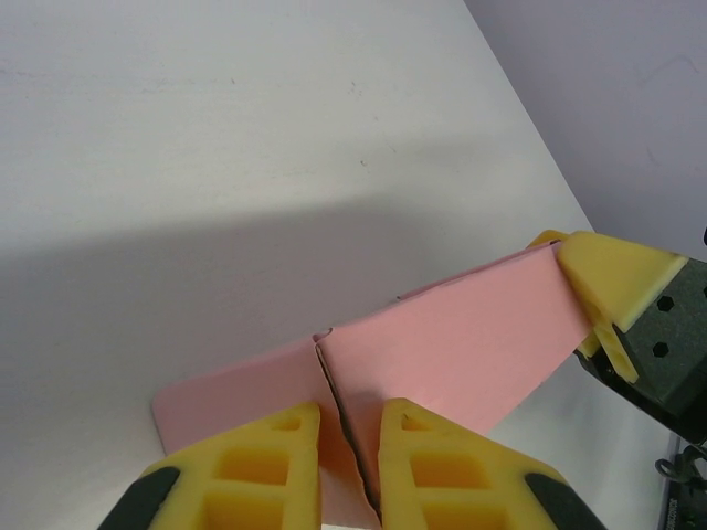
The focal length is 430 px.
I need to move sideways to line up with the paper box at pixel (x=464, y=342), and the move is three centimetres right.
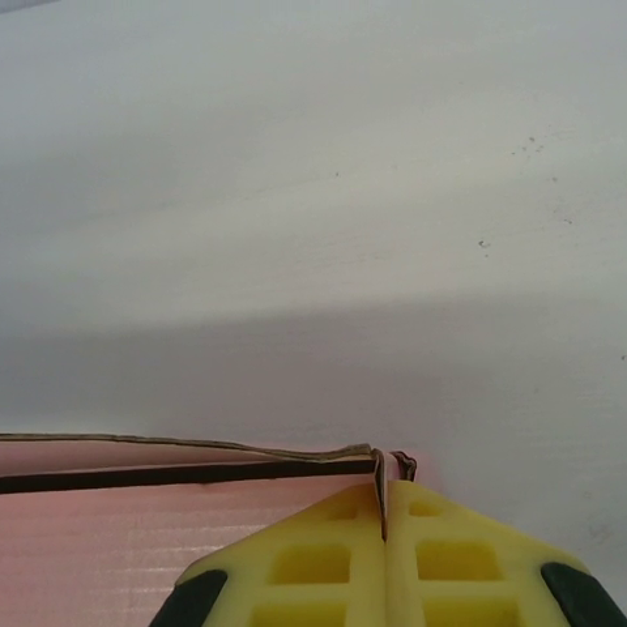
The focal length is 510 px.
I need to move sideways to line up with the box at pixel (x=109, y=536), and the move is eleven centimetres left.
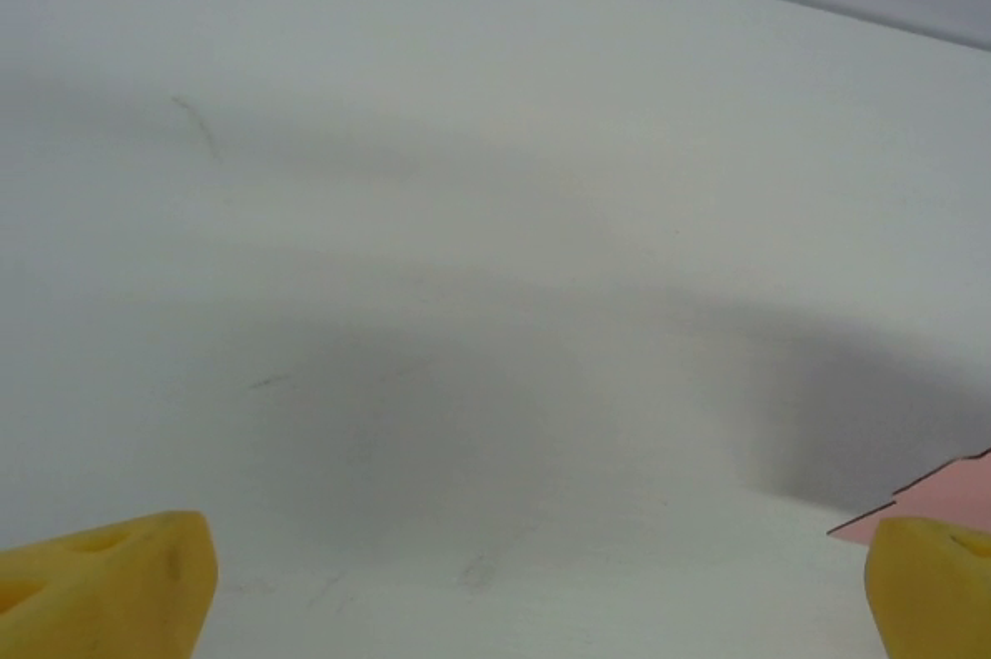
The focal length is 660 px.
I need to move sideways to line up with the faint scratch at pixel (x=197, y=122), and the move is fifteen centimetres left.
